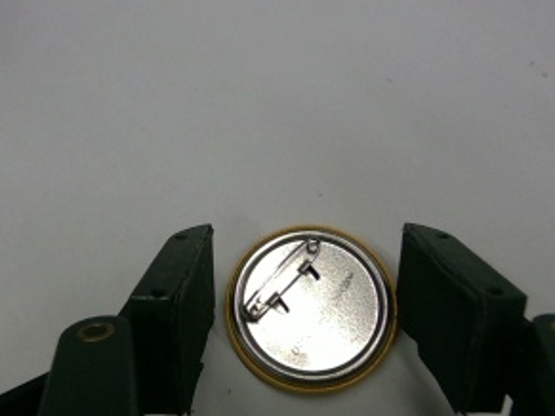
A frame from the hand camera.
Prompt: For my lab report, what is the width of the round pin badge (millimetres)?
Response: 43

